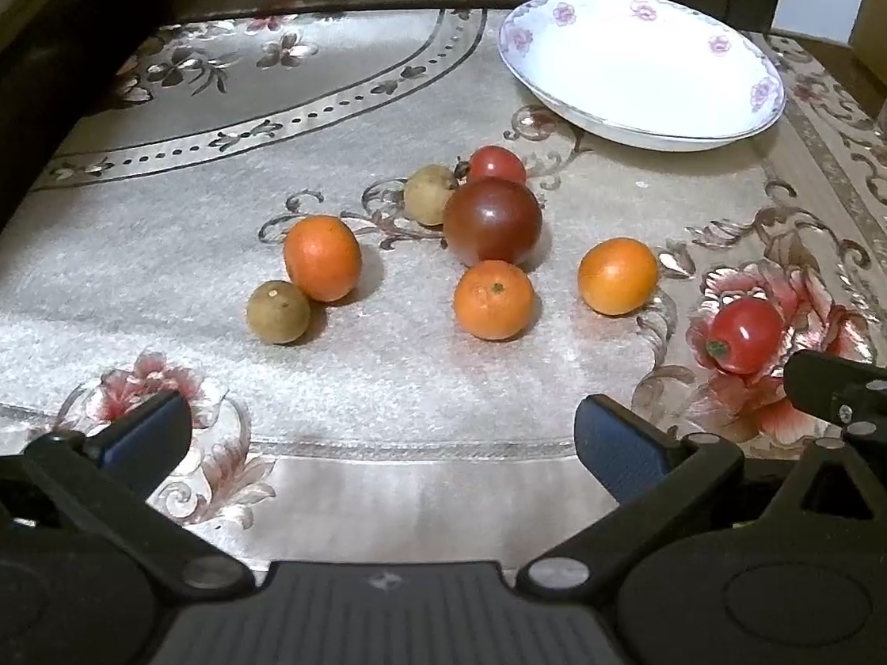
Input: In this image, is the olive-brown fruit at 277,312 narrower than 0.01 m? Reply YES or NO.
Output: NO
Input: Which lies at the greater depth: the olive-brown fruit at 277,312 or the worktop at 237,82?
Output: worktop
